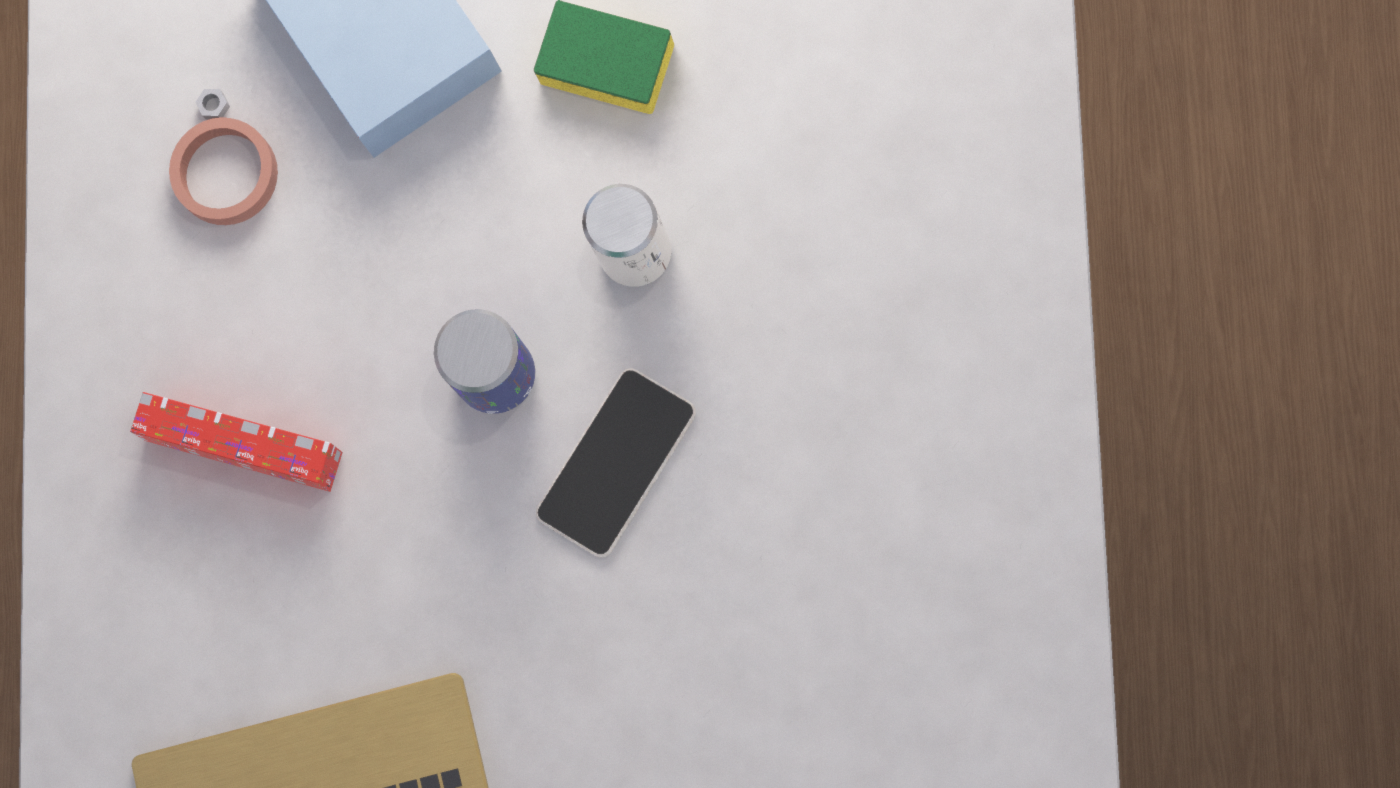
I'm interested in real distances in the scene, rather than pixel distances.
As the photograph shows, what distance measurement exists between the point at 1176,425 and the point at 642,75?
1051 millimetres

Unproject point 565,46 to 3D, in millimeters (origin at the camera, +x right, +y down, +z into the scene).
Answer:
(-122, -315, 2704)

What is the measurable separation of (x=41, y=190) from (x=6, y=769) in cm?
102.3

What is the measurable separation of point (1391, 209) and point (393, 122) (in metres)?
1.360

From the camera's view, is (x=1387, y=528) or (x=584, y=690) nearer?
(x=584, y=690)

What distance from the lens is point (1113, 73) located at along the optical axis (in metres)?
3.571

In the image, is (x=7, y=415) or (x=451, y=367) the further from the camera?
(x=7, y=415)

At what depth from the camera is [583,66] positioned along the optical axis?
2699mm

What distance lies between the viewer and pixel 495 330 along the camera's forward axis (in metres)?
2.588

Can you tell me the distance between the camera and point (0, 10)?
146.54 inches

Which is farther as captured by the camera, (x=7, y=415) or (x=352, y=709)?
(x=7, y=415)

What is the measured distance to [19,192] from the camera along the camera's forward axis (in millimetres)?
3675

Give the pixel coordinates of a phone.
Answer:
(615, 462)

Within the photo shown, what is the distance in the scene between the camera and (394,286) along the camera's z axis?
2.718 metres

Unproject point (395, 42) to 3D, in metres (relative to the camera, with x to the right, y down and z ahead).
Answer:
(-0.274, -0.317, 2.690)

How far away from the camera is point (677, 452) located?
104.90 inches

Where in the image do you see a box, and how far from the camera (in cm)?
[236, 441], 265.3 cm

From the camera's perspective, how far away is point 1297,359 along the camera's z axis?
3486 millimetres

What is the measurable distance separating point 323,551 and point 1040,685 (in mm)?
649
